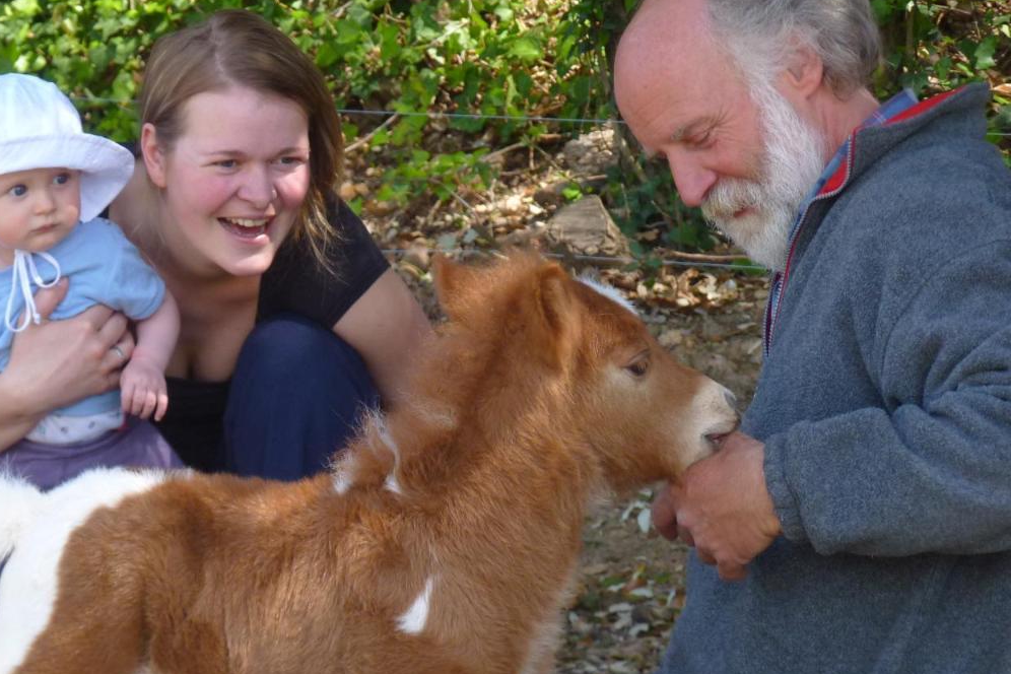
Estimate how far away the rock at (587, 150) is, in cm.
723.8
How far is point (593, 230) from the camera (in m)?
6.480
